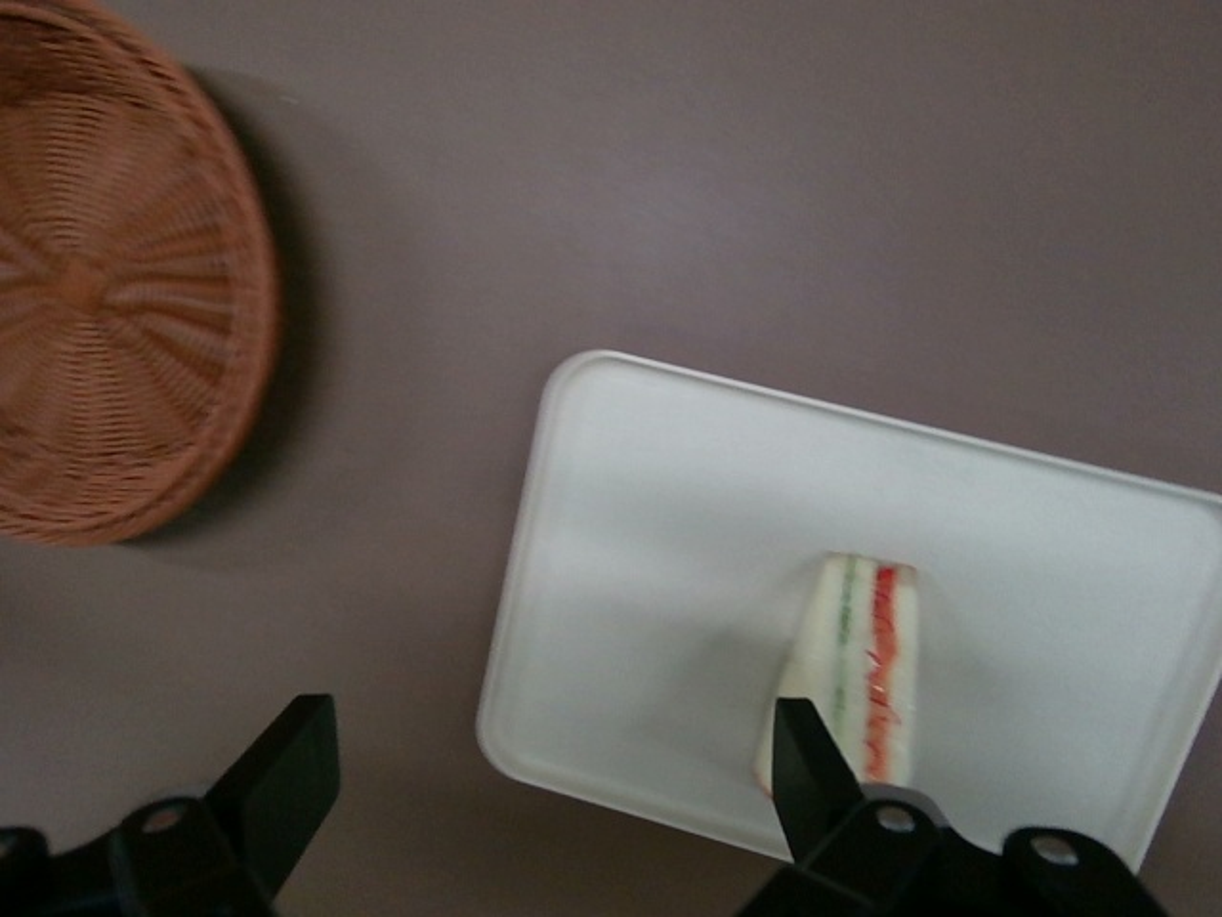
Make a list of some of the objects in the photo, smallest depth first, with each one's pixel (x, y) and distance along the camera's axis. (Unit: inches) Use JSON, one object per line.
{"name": "white tray", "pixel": [674, 526], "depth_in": 16.5}
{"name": "brown wicker basket", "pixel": [138, 289], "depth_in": 16.8}

